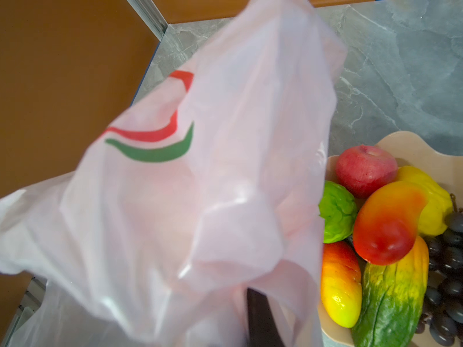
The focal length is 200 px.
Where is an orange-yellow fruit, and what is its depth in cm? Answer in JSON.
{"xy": [340, 288], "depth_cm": 20.1}
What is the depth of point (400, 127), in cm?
31.0
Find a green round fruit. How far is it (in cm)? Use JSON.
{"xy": [337, 219], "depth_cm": 20.3}
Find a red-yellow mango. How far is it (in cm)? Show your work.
Location: (389, 222)
Edges: (376, 264), (399, 181)
Apparent size = √((399 − 376)² + (264 − 181)²) = 86 px
Real size ≈ 7.7 cm
Depth = focal length × real size ÷ apparent size = 200 × 7.7 ÷ 86 = 17.9 cm
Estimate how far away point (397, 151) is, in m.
0.251
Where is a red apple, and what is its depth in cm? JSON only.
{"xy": [366, 171], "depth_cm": 21.2}
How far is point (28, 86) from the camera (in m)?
0.413
